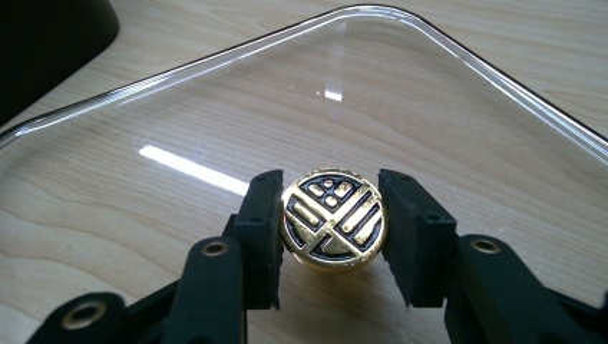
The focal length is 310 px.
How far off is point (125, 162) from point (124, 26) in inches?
4.97

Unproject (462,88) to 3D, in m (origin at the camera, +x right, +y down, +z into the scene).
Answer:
(0.090, -0.047, 0.175)

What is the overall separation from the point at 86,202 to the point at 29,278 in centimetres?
3.4

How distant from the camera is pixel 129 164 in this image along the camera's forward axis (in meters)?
0.15

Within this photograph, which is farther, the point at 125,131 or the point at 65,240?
the point at 125,131

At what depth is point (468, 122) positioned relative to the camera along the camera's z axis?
0.16 metres

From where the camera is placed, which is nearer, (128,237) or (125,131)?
(128,237)

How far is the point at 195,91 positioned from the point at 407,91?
0.12 m

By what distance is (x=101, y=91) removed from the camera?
180 millimetres

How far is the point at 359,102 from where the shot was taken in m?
0.17

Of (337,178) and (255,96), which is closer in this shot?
(337,178)

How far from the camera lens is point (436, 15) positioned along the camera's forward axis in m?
0.22

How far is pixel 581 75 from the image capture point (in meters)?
0.18

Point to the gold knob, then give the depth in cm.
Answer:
(331,215), 8.5 cm

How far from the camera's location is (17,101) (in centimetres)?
16.8

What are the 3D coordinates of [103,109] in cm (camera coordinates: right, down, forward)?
(-11.0, -3.4, 17.1)

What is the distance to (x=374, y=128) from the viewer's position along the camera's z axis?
159 mm
